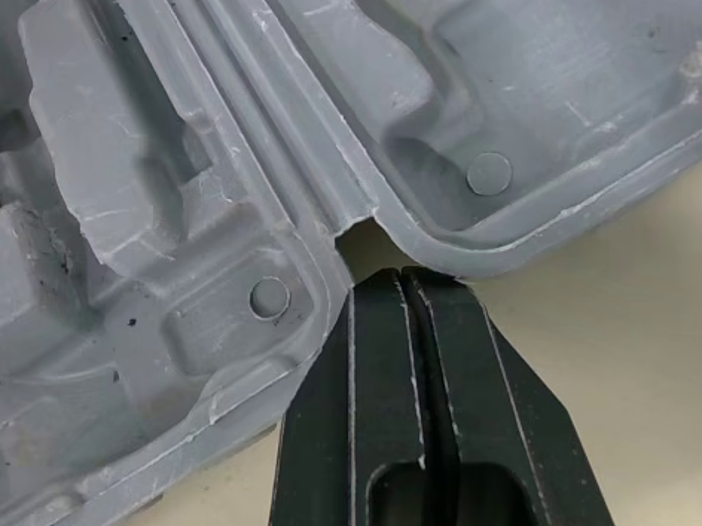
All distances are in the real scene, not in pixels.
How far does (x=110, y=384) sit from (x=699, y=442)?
10.4 centimetres

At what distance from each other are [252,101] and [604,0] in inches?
2.65

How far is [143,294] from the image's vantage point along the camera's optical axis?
113 millimetres

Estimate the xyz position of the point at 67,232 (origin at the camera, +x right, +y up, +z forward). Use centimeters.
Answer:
(-5.9, 0.6, 12.0)

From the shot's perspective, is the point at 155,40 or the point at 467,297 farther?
the point at 155,40

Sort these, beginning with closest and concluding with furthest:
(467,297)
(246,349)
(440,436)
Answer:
(440,436)
(467,297)
(246,349)

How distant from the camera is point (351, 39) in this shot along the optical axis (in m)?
0.104

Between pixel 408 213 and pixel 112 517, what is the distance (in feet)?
0.221

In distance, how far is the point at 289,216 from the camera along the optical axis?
0.098m

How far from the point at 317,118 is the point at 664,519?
0.087m

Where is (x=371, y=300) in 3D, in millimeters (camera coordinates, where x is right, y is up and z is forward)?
(3, -6, 85)

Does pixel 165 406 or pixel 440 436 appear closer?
pixel 440 436

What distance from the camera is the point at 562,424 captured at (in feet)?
0.206

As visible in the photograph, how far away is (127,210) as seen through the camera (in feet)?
0.360

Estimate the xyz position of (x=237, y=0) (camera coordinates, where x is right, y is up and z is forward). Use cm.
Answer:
(-2.2, 5.1, 11.1)

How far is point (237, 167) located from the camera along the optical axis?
4.01 inches

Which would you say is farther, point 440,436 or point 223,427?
point 223,427

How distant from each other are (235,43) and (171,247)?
0.041 m

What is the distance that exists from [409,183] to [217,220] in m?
0.037

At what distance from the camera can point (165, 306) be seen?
0.365 ft

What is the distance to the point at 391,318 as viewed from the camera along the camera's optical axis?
7.9 centimetres

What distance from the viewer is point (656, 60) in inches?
3.93

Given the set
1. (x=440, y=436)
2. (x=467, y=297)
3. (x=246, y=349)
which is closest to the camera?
(x=440, y=436)
